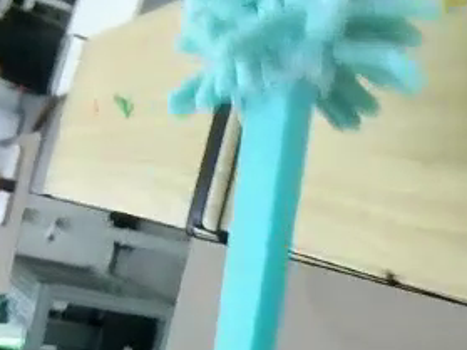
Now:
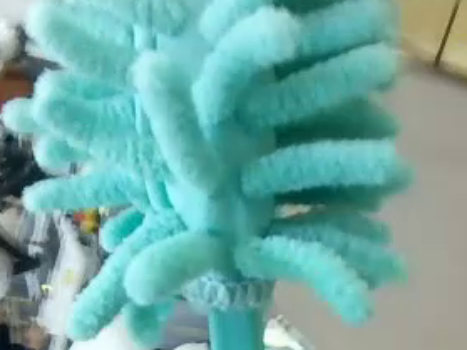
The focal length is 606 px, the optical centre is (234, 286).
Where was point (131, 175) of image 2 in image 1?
moved
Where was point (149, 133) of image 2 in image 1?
moved
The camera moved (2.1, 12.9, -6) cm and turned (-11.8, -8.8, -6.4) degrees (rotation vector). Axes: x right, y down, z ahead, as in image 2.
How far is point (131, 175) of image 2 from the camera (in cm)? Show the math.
Match in image 1: it moved, so can't triangulate
Estimated depth ~ 10.3 cm
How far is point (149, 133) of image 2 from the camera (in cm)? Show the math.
Match in image 1: it moved, so can't triangulate
Estimated depth ~ 9.9 cm
